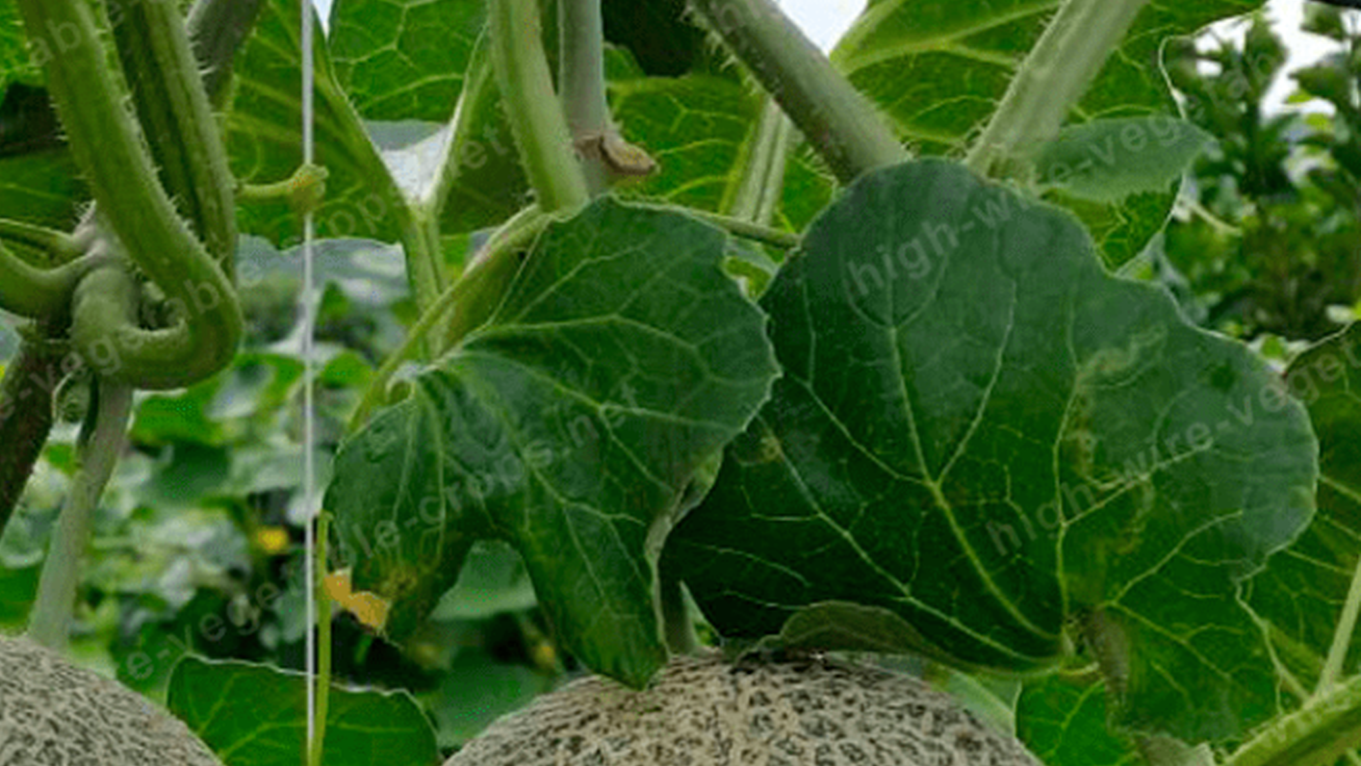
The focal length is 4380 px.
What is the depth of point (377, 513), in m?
0.790
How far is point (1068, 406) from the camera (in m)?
0.767
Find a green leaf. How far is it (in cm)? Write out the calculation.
Location: (999, 456)
Opposite edges: (781, 367), (1262, 565)
Size in pixels = √((1262 - 781)² + (565 - 367)²) = 520 px
Real size ≈ 9.2 cm
Depth = focal length · real size / size in pixels = 4380 · 9.2 / 520 = 77.5 cm
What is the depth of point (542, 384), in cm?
78.6
